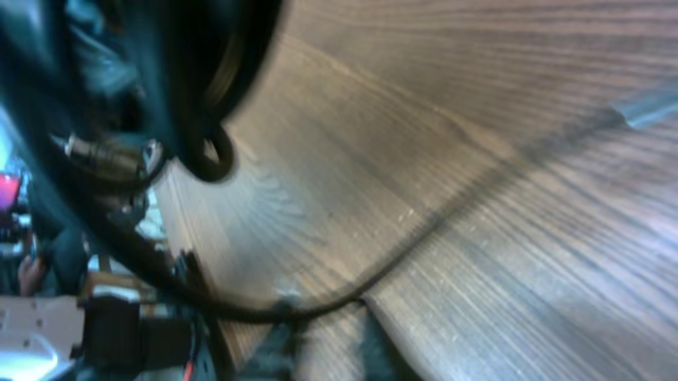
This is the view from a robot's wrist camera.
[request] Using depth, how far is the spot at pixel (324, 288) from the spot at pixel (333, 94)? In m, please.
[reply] 0.211 metres
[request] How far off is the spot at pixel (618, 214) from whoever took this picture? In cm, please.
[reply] 18.8 centimetres
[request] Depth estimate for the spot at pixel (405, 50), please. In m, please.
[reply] 0.326 metres
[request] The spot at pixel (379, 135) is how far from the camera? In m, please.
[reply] 0.325 metres
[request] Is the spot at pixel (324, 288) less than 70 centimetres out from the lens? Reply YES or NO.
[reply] YES
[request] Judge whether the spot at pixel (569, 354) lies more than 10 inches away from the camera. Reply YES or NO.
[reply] NO
